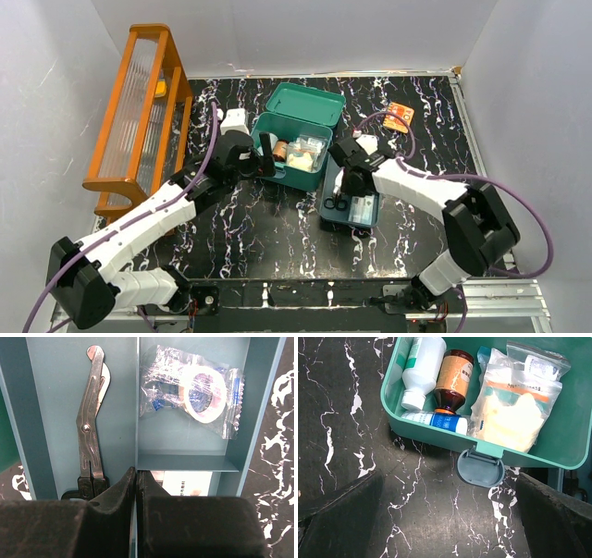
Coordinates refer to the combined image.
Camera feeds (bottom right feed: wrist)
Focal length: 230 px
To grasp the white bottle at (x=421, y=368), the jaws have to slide left.
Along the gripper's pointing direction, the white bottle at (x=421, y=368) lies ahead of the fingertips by 18 cm.
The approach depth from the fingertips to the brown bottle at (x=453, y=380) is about 18 cm.
